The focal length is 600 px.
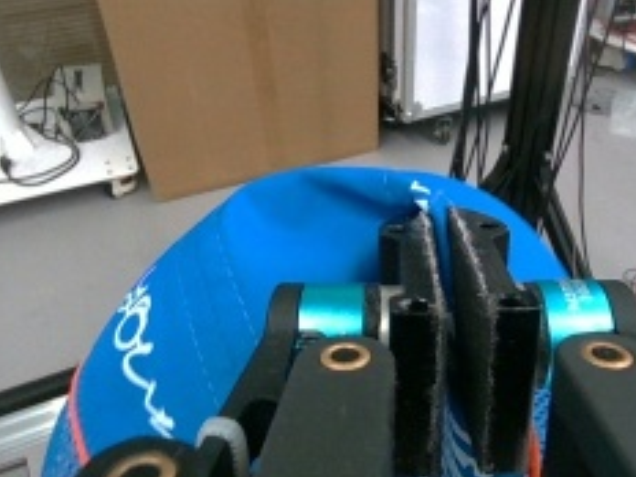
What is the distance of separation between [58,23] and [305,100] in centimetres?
91.7

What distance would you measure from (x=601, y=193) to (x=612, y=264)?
1.123 ft

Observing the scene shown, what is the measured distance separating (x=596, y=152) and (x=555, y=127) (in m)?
0.870

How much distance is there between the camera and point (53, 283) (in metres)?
1.617

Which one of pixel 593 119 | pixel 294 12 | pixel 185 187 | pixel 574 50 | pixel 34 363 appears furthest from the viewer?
pixel 593 119

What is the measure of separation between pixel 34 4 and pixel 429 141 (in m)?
1.375

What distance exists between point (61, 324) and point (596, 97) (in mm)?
2047

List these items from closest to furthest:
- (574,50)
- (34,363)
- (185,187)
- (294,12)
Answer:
1. (574,50)
2. (34,363)
3. (294,12)
4. (185,187)

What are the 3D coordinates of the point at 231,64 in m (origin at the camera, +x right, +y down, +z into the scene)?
(-0.237, -0.489, 1.701)

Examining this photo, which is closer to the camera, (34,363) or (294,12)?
(34,363)

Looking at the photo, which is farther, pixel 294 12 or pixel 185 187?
pixel 185 187

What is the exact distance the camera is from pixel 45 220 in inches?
72.64

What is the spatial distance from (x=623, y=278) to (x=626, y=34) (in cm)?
146.8

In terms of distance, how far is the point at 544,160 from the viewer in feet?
4.071

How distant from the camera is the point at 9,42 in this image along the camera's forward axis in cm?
206.9

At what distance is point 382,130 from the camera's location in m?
2.105

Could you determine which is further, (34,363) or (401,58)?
(401,58)

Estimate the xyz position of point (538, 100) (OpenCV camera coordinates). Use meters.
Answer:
(0.447, -0.280, 1.166)

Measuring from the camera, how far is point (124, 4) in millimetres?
1536

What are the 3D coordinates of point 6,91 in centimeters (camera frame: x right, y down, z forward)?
(-93.4, -44.5, 189.4)

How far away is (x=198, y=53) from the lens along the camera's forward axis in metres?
1.658

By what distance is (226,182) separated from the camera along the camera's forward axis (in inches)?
75.21

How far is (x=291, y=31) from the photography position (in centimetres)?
169.5
